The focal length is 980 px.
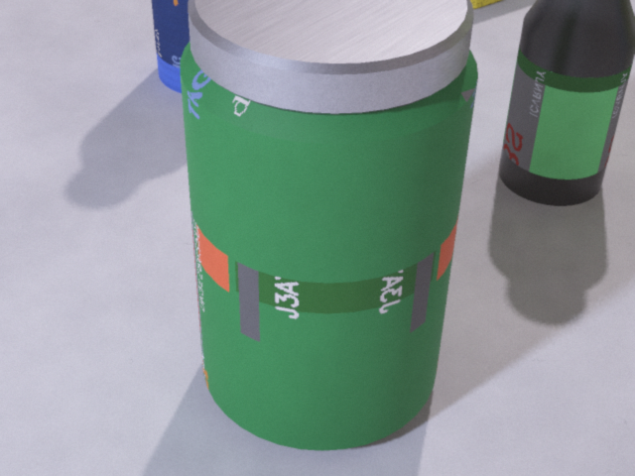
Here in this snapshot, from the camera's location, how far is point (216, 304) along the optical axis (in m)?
0.305

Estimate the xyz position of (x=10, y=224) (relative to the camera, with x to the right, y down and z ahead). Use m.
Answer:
(-0.133, -0.006, 0.423)

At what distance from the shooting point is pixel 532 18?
0.407 m

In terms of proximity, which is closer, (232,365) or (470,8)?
(470,8)

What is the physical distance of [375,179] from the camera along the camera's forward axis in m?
0.257

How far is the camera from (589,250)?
418mm

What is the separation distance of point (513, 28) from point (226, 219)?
0.351m

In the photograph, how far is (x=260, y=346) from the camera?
0.300 meters

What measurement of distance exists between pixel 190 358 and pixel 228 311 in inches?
2.76

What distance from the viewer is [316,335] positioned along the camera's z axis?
0.291 metres

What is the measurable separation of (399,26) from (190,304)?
0.170m

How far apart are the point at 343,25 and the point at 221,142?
44 mm

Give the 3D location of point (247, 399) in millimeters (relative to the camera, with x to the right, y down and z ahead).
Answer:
(-23, 53, 319)

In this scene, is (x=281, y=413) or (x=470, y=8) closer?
(x=470, y=8)

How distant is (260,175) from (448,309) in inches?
5.97

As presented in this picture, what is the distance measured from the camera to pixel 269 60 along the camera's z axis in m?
0.242

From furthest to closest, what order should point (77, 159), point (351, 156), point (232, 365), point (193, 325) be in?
point (77, 159) → point (193, 325) → point (232, 365) → point (351, 156)

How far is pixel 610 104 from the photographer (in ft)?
1.353

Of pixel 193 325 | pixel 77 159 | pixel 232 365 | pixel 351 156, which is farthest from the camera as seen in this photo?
pixel 77 159

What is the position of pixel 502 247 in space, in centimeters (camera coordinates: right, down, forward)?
(7.9, 0.4, 41.8)

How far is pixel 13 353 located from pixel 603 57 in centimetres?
25.8

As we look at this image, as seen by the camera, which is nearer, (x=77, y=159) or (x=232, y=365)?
(x=232, y=365)

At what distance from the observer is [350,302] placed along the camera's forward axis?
0.283 meters
